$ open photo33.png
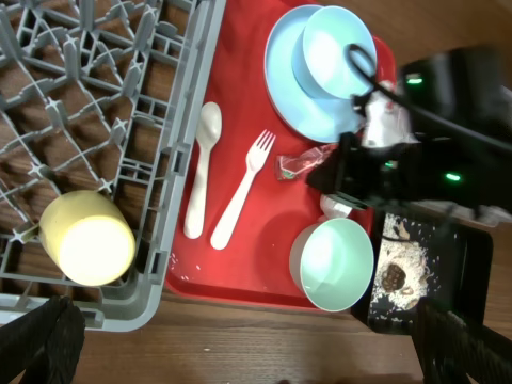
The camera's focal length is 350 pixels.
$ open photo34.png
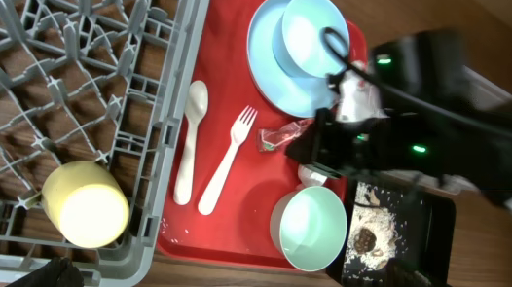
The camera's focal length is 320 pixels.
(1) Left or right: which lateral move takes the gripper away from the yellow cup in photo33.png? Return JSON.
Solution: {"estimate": "right"}
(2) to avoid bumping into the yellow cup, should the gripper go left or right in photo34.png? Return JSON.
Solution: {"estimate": "right"}
